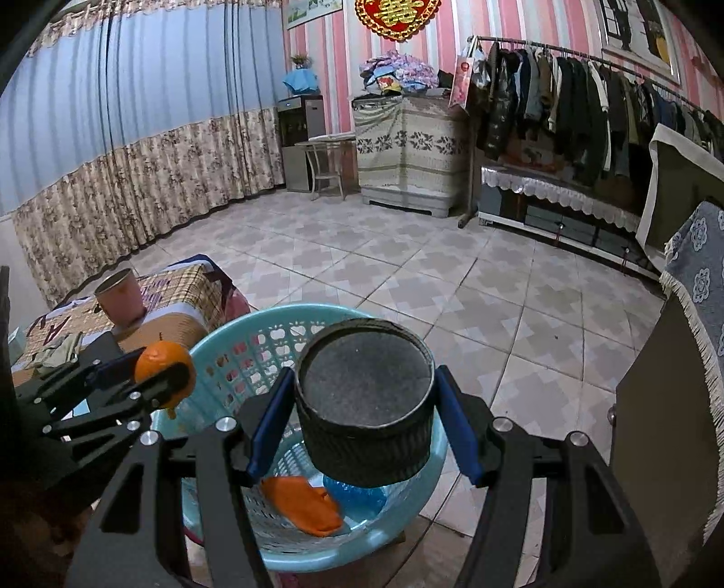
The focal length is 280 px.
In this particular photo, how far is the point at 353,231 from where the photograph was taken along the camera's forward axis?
68.61 inches

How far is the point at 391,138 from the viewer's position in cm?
172.5

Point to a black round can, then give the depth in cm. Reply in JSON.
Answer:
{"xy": [364, 403], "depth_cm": 9.2}

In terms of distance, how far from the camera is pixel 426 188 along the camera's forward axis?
1.810 metres

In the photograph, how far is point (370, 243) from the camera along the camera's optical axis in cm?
157.6

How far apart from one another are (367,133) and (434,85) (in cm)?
62.4

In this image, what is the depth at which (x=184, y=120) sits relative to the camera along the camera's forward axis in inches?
68.99

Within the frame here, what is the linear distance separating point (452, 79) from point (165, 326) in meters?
2.182

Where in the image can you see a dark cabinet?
(665, 407)

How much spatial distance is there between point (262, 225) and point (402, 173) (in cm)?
109.7

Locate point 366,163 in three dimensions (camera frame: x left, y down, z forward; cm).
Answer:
(-2.8, -101.2, 195.9)

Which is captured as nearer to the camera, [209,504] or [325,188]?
[209,504]

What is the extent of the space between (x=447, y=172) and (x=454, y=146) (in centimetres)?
19.1

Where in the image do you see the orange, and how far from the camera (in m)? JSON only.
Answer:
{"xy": [161, 355], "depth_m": 0.143}

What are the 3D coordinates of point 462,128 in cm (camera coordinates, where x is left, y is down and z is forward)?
(-67.3, -114.0, 155.1)

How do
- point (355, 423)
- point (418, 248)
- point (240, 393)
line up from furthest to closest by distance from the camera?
point (418, 248) > point (240, 393) > point (355, 423)

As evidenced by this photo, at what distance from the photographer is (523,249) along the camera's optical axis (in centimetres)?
146.4

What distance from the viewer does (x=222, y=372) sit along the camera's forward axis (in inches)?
10.44

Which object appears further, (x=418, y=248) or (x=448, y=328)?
(x=418, y=248)

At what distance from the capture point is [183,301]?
353 mm
